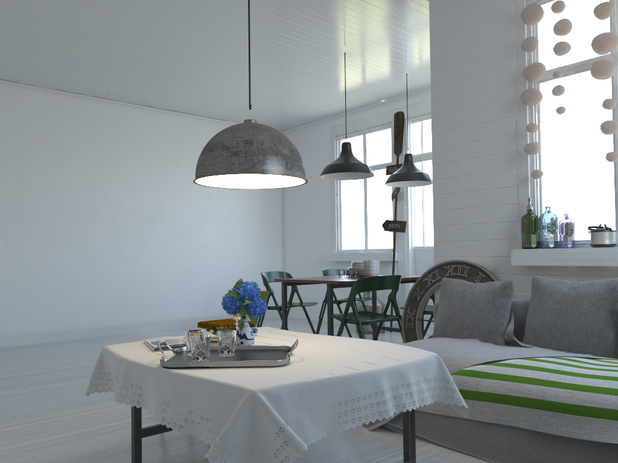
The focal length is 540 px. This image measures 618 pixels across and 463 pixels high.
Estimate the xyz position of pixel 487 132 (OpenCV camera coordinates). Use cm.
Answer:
(157, -95, 469)

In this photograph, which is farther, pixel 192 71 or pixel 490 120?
pixel 192 71

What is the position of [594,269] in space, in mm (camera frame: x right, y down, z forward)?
(2145, 215, 4017)

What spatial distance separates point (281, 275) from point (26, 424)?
3772 mm

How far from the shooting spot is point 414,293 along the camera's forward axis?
16.9 ft

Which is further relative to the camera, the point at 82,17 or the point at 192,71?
the point at 192,71

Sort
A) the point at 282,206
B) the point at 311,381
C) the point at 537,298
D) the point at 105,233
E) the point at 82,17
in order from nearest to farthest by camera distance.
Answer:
the point at 311,381, the point at 537,298, the point at 82,17, the point at 105,233, the point at 282,206

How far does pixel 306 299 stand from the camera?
10.0 metres

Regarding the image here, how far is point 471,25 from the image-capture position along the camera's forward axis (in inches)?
190

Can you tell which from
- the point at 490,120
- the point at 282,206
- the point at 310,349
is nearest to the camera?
the point at 310,349

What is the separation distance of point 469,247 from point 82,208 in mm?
5865

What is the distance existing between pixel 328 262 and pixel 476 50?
539 cm

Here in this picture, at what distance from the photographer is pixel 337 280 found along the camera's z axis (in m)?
5.66

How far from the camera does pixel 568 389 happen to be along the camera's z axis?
283cm

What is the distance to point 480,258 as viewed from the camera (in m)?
4.73

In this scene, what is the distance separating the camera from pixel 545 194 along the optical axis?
437 cm

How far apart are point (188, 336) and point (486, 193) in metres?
3.14

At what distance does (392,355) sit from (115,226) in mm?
6809

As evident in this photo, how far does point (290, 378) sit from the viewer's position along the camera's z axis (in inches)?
83.4

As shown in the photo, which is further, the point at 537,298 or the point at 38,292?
the point at 38,292

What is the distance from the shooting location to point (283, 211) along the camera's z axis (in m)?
10.6

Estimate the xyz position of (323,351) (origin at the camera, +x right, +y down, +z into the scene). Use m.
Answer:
(0.07, 0.55, 2.67)

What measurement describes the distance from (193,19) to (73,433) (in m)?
4.12
